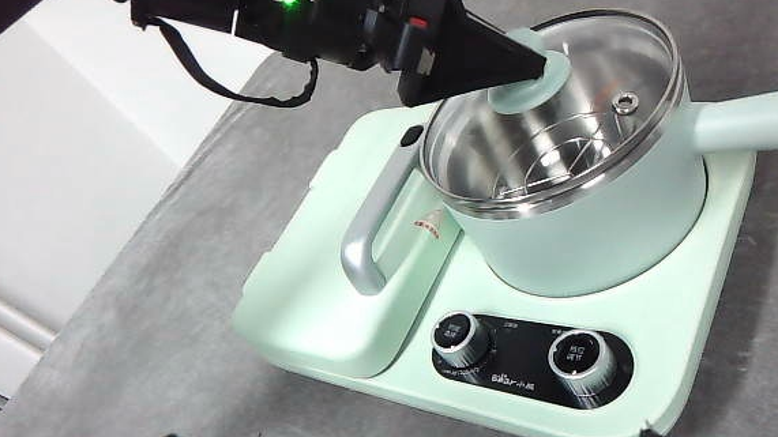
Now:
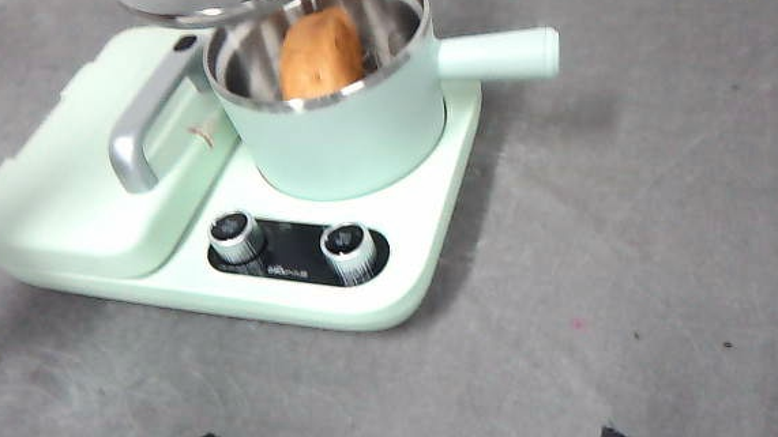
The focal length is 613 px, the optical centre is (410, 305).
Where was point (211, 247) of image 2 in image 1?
[435, 351]
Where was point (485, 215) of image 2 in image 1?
[764, 301]
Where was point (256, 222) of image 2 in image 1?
[481, 323]
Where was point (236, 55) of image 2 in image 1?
[454, 151]
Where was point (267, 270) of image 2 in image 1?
[491, 378]
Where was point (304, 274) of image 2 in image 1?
[531, 386]
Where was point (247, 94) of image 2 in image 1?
[466, 191]
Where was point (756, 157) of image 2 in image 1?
out of view
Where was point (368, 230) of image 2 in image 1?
[606, 341]
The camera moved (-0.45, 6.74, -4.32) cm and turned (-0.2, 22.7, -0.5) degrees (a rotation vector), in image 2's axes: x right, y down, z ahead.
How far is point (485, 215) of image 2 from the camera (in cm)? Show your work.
Match in image 1: (764, 301)
Lens distortion: small
Corrected for the turn = (764, 301) rotated by (0.2, -22.7, 0.5) degrees = (489, 301)
Parallax in y = 301 - 215 = 86 px
Pixels from centre = 301 - 305 = -4 px
Depth = (focal length * move down - pixels from centre * move ahead) / parallax = (613 * 6.74 - (-4) * (-4.32)) / 86 = (4131.62 - 17.28) / 86 = 4114.34 / 86 = 47.8 cm
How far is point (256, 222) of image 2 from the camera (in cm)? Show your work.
Match in image 1: (481, 323)
Lens distortion: small
Corrected for the turn = (481, 323) rotated by (0.2, -22.7, 0.5) degrees = (233, 321)
Parallax in y = 321 - 222 = 99 px
Pixels from centre = 321 - 305 = 16 px
Depth = (focal length * move down - pixels from centre * move ahead) / parallax = (613 * 6.74 - 16 * (-4.32)) / 99 = (4131.62 - (-69.12)) / 99 = 4200.74 / 99 = 42.4 cm
